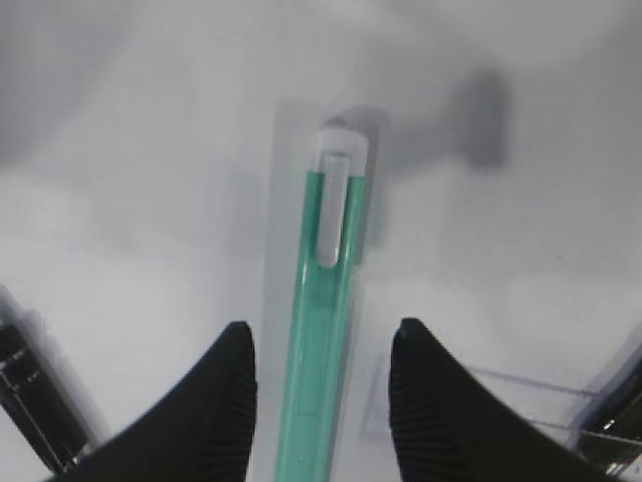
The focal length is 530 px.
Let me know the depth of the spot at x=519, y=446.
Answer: 0.07 meters
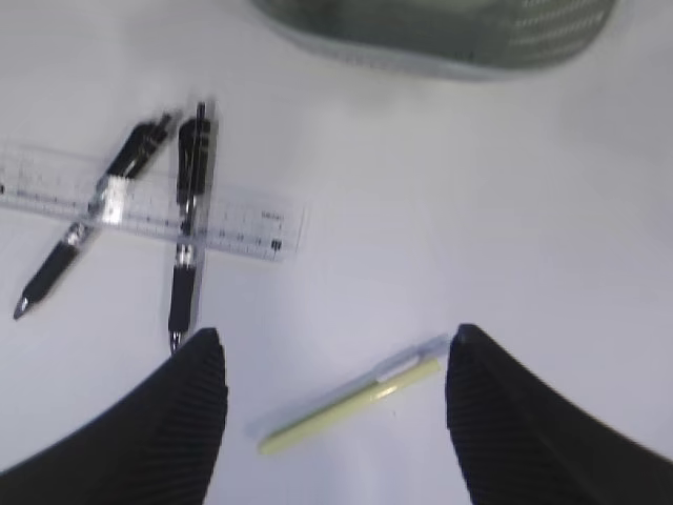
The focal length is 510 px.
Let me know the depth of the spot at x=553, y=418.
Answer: 0.08 meters
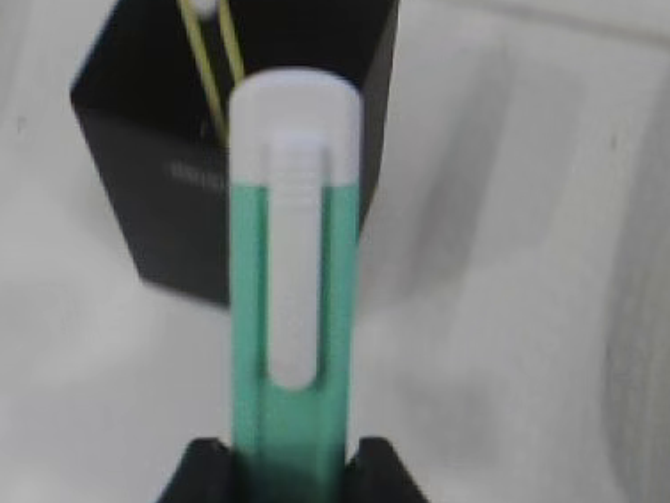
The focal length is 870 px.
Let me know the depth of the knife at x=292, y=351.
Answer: 0.10 meters
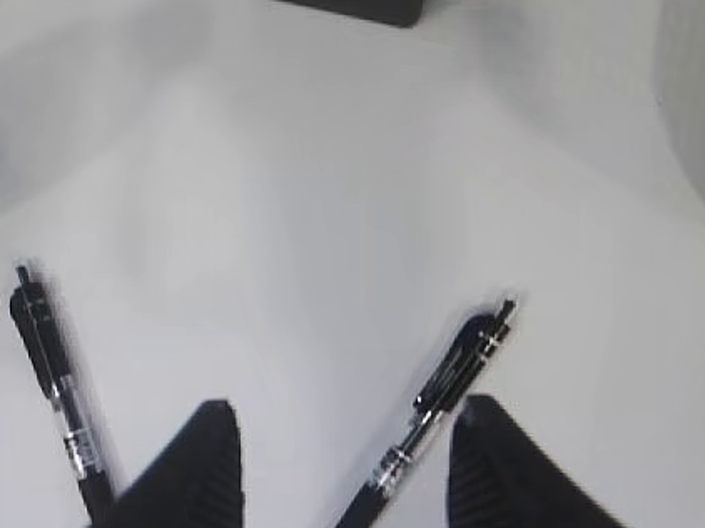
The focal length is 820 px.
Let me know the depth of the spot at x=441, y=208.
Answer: 0.34 meters
